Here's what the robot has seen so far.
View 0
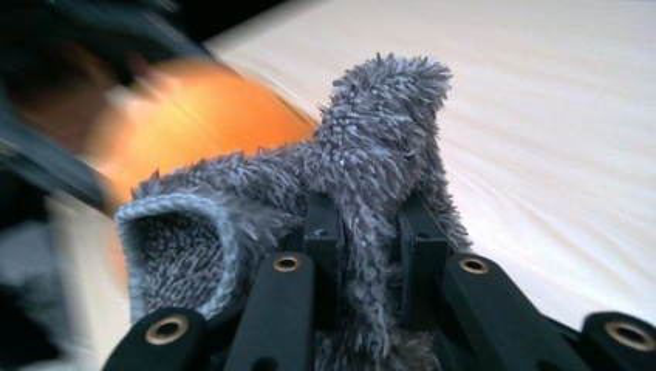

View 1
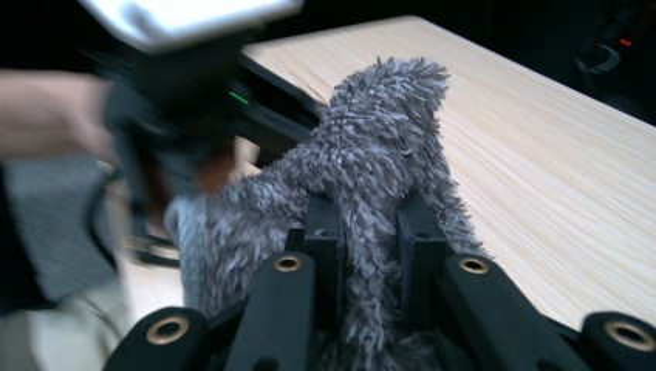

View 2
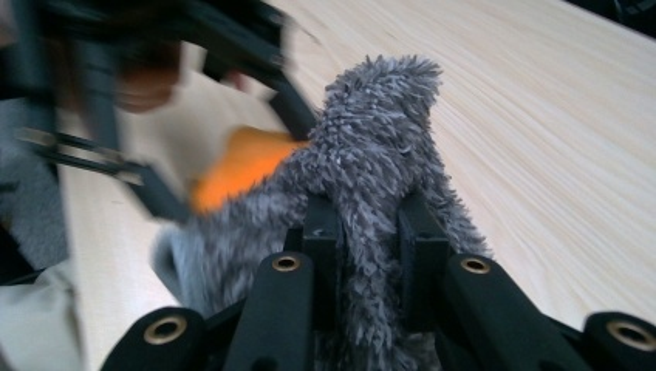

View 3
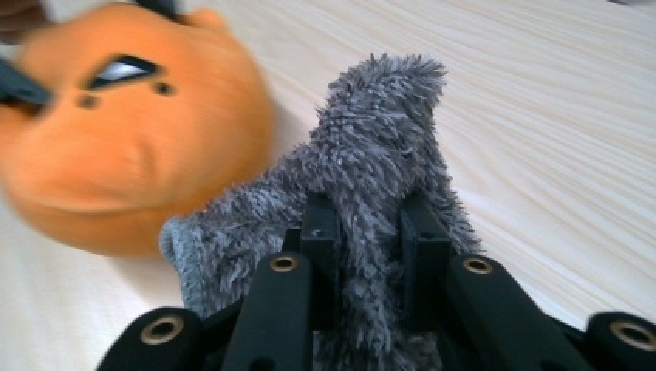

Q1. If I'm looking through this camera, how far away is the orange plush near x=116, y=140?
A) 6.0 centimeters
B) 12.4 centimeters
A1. B

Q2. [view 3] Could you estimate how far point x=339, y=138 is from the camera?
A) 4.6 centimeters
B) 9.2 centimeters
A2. B

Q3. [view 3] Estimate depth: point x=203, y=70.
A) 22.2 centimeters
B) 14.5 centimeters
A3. B

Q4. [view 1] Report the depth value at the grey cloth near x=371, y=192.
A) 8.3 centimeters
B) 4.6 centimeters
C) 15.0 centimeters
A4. A

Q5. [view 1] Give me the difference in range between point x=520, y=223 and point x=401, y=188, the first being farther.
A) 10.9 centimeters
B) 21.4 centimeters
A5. B

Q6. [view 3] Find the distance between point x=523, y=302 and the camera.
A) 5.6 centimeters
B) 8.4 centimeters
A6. A

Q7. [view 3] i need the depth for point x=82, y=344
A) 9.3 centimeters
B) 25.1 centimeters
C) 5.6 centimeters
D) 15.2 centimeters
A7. D

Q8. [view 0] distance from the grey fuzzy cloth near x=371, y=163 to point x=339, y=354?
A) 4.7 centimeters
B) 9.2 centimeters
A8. A

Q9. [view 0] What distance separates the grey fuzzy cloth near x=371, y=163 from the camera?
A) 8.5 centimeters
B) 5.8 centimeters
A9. A

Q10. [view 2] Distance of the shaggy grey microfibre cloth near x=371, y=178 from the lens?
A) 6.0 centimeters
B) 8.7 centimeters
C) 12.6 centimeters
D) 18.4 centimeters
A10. B

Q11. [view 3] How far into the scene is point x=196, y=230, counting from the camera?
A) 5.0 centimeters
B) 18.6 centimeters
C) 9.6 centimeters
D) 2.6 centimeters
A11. C

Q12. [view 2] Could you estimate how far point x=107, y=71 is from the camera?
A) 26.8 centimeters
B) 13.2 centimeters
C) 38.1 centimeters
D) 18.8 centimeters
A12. B

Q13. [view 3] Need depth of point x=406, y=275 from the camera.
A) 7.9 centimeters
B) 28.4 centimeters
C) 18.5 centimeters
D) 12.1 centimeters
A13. A

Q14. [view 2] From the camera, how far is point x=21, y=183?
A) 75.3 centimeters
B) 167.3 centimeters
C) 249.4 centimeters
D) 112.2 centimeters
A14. D

